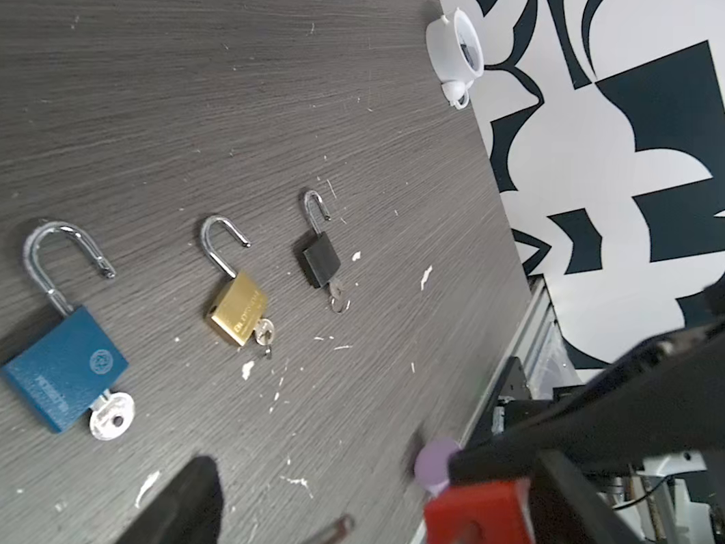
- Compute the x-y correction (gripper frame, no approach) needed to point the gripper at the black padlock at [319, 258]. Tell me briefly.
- Go 0.034 m to the left and 0.085 m down.
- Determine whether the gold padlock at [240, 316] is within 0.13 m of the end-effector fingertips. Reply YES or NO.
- NO
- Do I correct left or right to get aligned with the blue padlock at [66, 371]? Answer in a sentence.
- Relative to my fingers, the blue padlock at [66, 371] is on my left.
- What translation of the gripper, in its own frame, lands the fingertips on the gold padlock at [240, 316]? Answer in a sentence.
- Go 0.075 m to the left, 0.081 m down and 0.160 m forward.
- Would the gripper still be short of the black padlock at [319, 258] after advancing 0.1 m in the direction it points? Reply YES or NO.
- YES
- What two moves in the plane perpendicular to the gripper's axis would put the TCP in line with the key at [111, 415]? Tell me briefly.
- Shift 0.117 m to the left and 0.080 m down.
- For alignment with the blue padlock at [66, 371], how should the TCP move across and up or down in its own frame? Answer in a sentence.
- It's 0.126 m to the left and 0.051 m down in the gripper's frame.
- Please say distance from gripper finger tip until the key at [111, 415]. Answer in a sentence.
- The distance from the fingertips to the key at [111, 415] is 0.168 m.
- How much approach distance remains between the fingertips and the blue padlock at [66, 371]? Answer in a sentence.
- Projected onto the approach axis, the distance from the fingertips to the blue padlock at [66, 371] comes to 0.086 m.
